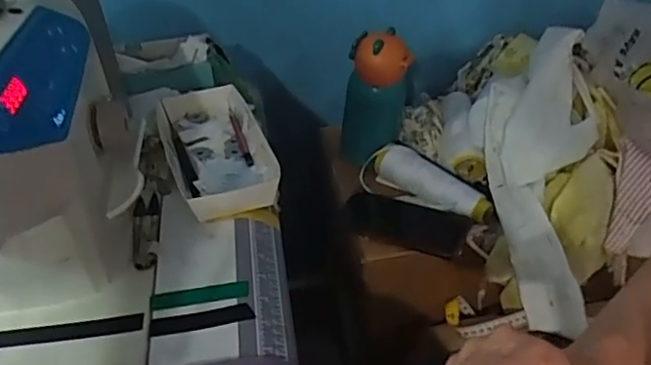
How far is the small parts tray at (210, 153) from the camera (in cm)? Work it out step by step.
Opposite edges: (203, 89), (234, 215)
Real size ≈ 13.7 cm
Size in the image = √((234 − 203)² + (215 − 89)²) = 130 px
Focal length ≈ 610 px
Distance from the camera = focal length × real size / size in the image = 610 × 13.7 / 130 = 64.3 cm
